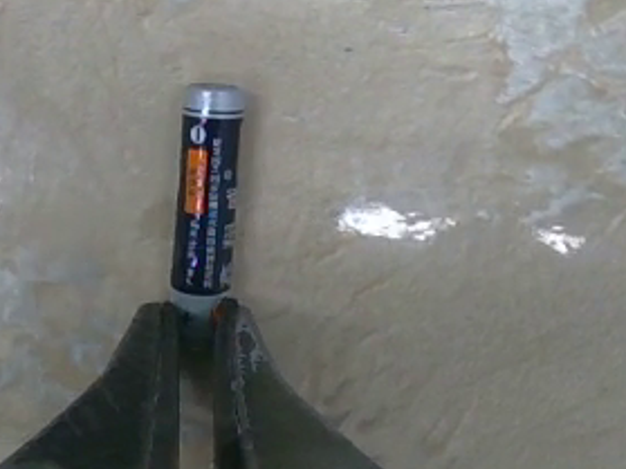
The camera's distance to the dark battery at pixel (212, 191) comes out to 14.0 centimeters.
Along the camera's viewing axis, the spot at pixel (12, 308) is 14.8 centimeters out.
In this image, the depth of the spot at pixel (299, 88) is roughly 14.4 centimeters.
